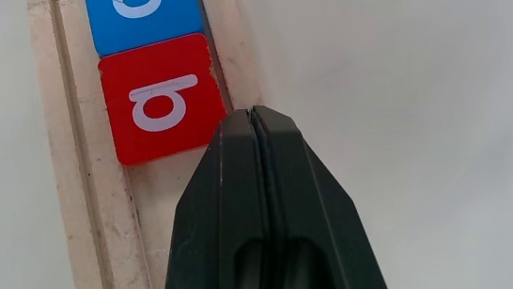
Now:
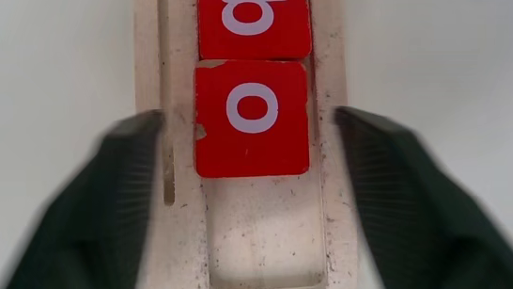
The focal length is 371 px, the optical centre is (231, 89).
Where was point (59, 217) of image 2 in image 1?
on the gripper
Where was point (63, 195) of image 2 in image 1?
on the gripper
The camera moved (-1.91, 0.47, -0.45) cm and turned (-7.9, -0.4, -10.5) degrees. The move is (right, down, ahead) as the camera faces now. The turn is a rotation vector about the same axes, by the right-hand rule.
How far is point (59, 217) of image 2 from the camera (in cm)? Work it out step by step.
Match in image 1: it moves with the camera, so can't triangulate
Depth ≈ 6.5 cm
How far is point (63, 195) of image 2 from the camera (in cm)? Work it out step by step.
Match in image 1: it moves with the camera, so can't triangulate
Depth ≈ 6.8 cm
